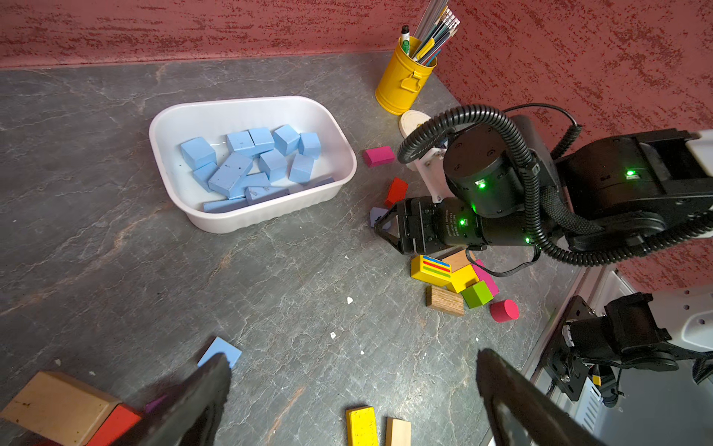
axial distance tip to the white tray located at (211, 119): 12.2 inches.
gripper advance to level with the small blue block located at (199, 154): 10.8 inches.
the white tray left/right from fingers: Left 7.8 inches.
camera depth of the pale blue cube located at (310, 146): 16.1 inches.
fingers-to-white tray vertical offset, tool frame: Up 1.9 inches.
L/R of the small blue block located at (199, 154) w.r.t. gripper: Left.
